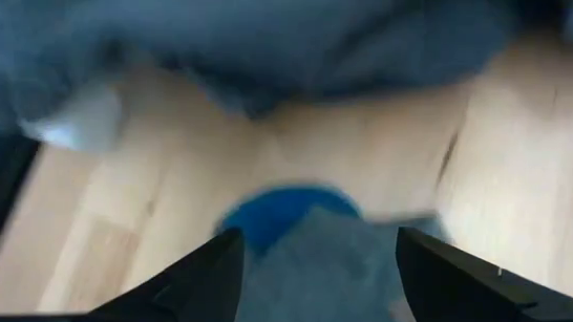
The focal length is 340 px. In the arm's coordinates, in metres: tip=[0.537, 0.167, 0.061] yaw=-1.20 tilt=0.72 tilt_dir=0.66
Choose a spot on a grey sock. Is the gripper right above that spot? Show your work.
Grey sock: at (321, 283)
Spot straight below the gripper: (334, 258)
Offset right in the picture ≈ -0.006 m
Offset up in the picture ≈ -0.010 m
Picture right, in the arm's axes = (cos(yaw), sin(yaw)) = (cos(-1.20), sin(-1.20)) = (0.362, -0.932)
Picture up, in the arm's axes = (-sin(yaw), cos(yaw)) = (0.932, 0.362)
Move = offset right × picture right + offset up × picture up = -0.006 × (0.362, -0.932) + (-0.010) × (0.932, 0.362) = (-0.011, 0.002) m
Target = tip + move = (0.537, 0.167) + (-0.011, 0.002) = (0.526, 0.169) m
Length of the move = √((-0.011)² + 0.002²) = 0.011 m
Lined up (within 0.02 m)? 0.011 < 0.02, so yes
